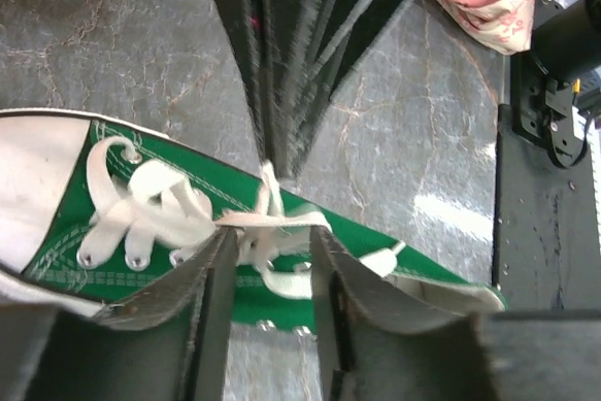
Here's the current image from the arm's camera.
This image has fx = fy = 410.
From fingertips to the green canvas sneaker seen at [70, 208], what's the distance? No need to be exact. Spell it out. eight centimetres
